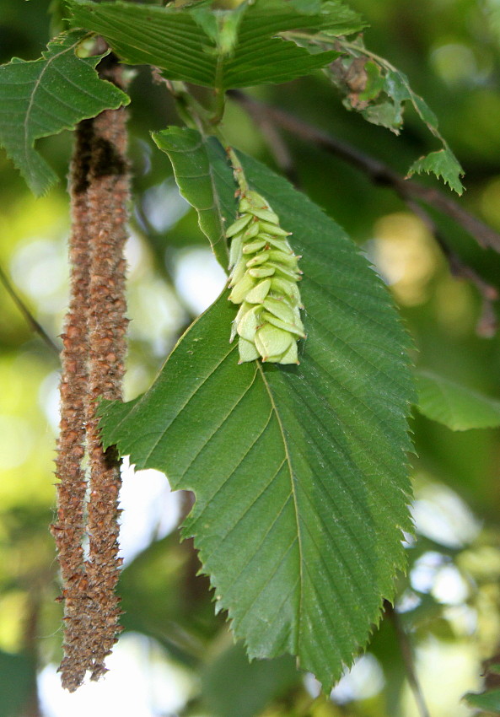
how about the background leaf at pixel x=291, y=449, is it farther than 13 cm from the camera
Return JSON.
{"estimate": true}
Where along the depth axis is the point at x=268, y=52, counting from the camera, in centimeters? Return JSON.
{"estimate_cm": 18.2}
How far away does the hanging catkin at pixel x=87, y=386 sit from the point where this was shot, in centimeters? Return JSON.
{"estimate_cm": 18.4}
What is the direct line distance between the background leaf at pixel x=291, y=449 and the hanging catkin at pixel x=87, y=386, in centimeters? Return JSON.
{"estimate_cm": 3.7}
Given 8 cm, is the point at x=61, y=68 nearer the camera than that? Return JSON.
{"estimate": false}
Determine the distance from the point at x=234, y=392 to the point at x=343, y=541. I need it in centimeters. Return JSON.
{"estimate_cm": 3.2}
